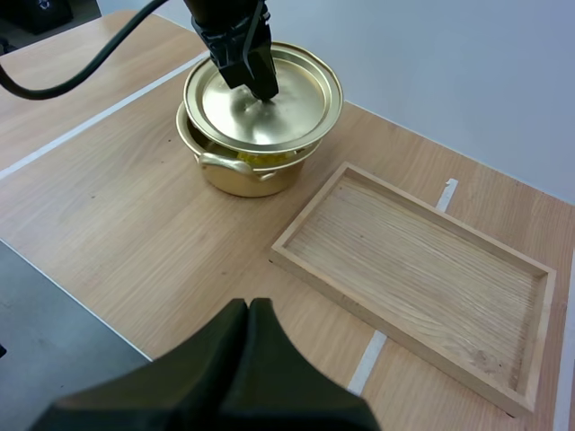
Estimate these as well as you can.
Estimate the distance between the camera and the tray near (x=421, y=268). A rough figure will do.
~0.37 m

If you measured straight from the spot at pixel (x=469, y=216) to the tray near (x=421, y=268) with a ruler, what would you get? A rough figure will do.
~0.12 m

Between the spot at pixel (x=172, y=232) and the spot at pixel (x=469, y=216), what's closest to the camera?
the spot at pixel (x=172, y=232)

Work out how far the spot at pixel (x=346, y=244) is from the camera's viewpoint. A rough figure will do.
~0.38 m

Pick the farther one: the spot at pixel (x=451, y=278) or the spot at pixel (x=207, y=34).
the spot at pixel (x=451, y=278)

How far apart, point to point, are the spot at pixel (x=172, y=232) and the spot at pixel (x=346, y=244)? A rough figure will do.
~0.19 m

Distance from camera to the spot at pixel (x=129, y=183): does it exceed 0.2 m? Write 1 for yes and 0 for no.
1

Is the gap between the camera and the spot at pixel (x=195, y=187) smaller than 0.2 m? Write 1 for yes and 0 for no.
0

